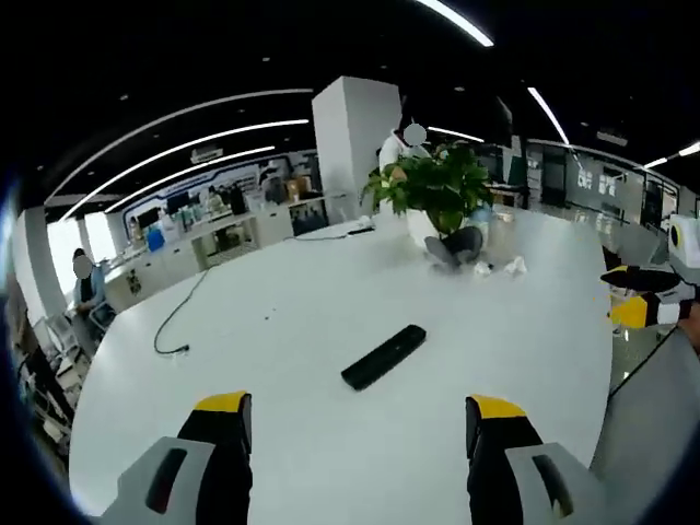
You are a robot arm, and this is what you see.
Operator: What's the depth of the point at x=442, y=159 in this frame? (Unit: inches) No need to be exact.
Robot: 22in
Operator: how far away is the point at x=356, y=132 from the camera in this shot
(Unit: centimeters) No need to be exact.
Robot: 252cm
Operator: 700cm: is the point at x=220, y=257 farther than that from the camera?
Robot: no
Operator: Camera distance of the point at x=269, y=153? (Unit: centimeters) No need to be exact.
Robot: 417cm
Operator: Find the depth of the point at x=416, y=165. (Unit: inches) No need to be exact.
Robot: 23in
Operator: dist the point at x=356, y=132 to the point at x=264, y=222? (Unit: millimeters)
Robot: 1605mm
